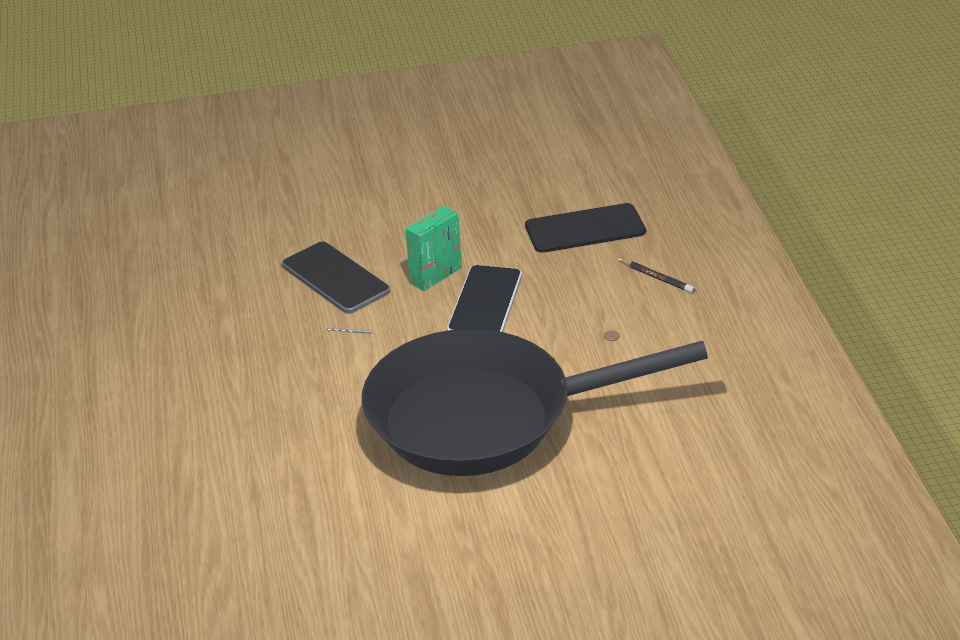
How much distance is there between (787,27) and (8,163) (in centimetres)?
228.5

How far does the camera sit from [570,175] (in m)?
2.528

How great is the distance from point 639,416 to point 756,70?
223.3cm

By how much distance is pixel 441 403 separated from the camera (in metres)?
2.136

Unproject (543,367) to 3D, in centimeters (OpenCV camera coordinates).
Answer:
(7.6, 5.7, 213.7)

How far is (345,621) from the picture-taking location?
186.8 centimetres

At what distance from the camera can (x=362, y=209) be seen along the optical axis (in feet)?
8.147

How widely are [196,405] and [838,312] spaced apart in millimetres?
1638

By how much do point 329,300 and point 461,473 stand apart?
0.386 metres

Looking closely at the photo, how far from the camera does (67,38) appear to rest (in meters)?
4.461

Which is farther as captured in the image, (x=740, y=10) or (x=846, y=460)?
(x=740, y=10)

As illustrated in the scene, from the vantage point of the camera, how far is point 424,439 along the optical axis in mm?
2085

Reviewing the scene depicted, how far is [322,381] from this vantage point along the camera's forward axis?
2.186 m

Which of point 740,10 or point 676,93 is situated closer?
point 676,93

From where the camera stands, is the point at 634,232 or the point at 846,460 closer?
the point at 846,460

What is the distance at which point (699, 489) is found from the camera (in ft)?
6.571

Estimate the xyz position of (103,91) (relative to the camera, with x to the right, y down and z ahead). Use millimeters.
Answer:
(-889, -540, 4240)
